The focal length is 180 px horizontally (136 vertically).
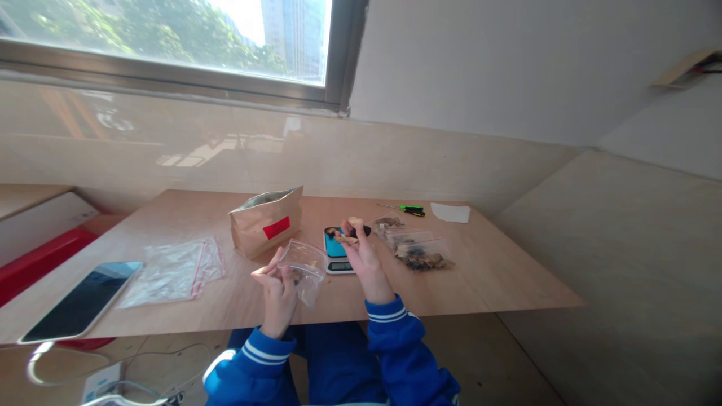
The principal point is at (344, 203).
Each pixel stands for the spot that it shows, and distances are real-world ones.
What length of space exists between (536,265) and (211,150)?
2.723 meters

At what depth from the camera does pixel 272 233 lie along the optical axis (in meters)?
0.430

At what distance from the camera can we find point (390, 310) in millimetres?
285

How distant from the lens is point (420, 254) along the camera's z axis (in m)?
0.491

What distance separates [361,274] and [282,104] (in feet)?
1.882

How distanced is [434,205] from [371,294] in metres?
0.620

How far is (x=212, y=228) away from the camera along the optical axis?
0.524m

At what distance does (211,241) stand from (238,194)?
263 mm

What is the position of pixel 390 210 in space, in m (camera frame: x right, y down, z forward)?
(0.178, 0.034, 0.700)

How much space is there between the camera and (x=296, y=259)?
15.46 inches

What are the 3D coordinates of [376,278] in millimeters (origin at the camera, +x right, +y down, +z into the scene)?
(54, 172, 311)

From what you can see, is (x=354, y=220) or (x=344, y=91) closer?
(x=354, y=220)

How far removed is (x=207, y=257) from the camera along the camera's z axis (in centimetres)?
43.3

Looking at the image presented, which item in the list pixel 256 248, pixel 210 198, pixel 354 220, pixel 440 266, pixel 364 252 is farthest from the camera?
pixel 210 198

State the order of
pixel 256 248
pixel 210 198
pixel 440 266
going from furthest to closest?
pixel 210 198 → pixel 440 266 → pixel 256 248

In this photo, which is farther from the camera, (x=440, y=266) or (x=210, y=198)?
(x=210, y=198)

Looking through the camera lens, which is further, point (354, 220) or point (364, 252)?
point (354, 220)

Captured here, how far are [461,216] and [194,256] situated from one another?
2.867ft

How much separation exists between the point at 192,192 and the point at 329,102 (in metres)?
0.617

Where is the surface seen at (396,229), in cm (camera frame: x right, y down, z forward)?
(17.0, 10.8, 58.7)

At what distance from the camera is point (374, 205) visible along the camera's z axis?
2.367ft

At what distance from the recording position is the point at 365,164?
0.610 m

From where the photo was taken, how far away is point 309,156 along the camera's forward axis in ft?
2.046
